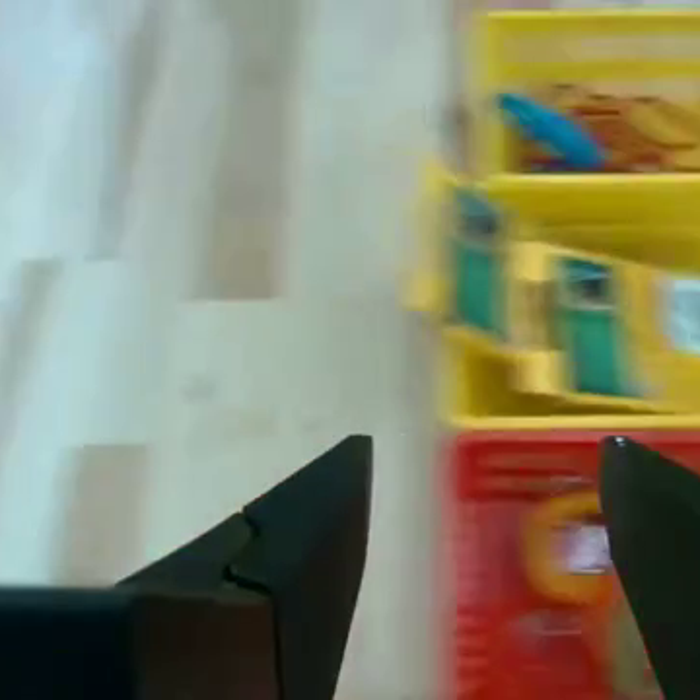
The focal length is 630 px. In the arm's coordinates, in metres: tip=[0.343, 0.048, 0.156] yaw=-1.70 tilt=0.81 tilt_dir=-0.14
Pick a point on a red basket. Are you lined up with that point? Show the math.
Red basket: pixel (518, 658)
Where the gripper would land, going straight down: (451, 559)
Error right in the image ~ 0.028 m
Error up in the image ~ -0.031 m
Image right, in the arm's axes = (cos(yaw), sin(yaw)) = (cos(-1.70), sin(-1.70)) = (-0.129, -0.992)
Image up, in the arm's axes = (-sin(yaw), cos(yaw)) = (0.992, -0.129)
Move = error right * image right + error up * image up = 0.028 * (-0.129, -0.992) + (-0.031) * (0.992, -0.129) = (-0.034, -0.024) m
New position = tip + move = (0.343, 0.048) + (-0.034, -0.024) = (0.309, 0.024) m
Length of the move = sqrt((-0.034)**2 + (-0.024)**2) = 0.042 m
Lined up (within 0.02 m)? 0.042 >= 0.02, so no
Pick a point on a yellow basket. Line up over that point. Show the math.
Yellow basket: pixel (691, 57)
Where the gripper would land, going straight down: (451, 559)
Error right in the image ~ 0.135 m
Error up in the image ~ 0.264 m
Image right, in the arm's axes = (cos(yaw), sin(yaw)) = (cos(-1.70), sin(-1.70)) = (-0.129, -0.992)
Image up, in the arm's axes = (-sin(yaw), cos(yaw)) = (0.992, -0.129)
Move = error right * image right + error up * image up = 0.135 * (-0.129, -0.992) + 0.264 * (0.992, -0.129) = (0.244, -0.168) m
New position = tip + move = (0.343, 0.048) + (0.244, -0.168) = (0.587, -0.120) m
Length of the move = sqrt(0.244**2 + (-0.168)**2) = 0.296 m
Lined up already (within 0.02 m)? 0.296 >= 0.02, so no
